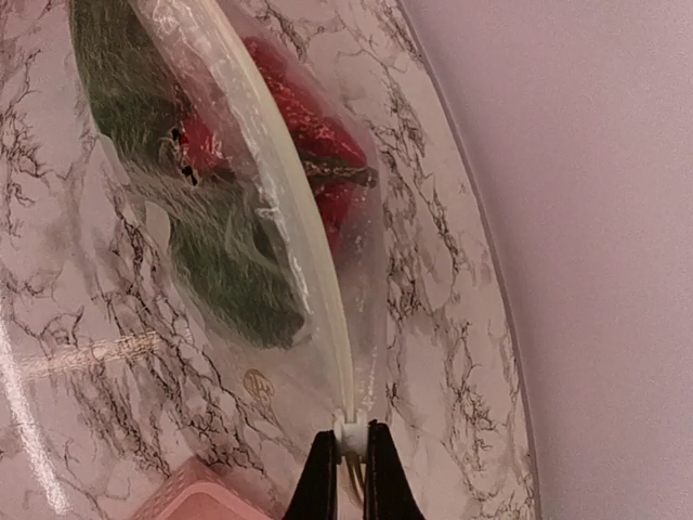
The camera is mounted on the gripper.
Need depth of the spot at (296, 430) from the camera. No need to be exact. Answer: 31 cm
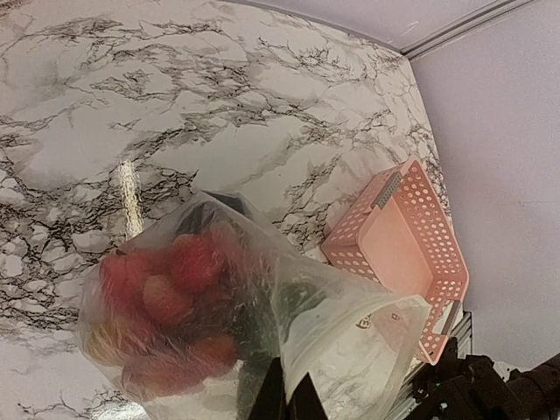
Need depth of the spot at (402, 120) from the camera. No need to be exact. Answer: 58 cm
